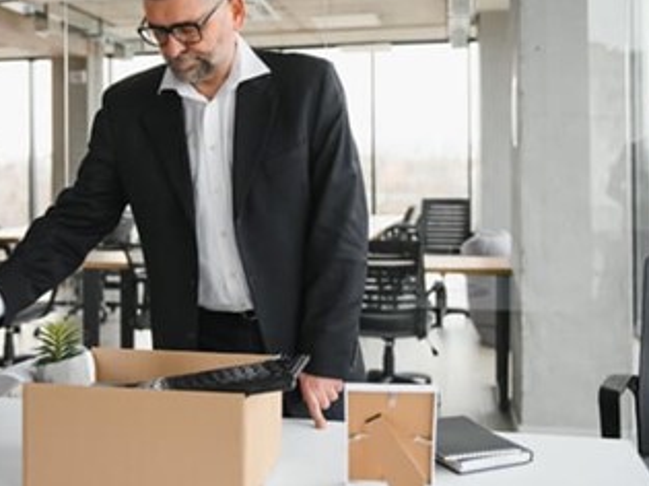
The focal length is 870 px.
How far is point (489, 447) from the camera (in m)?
1.414
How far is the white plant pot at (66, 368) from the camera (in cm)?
142.6
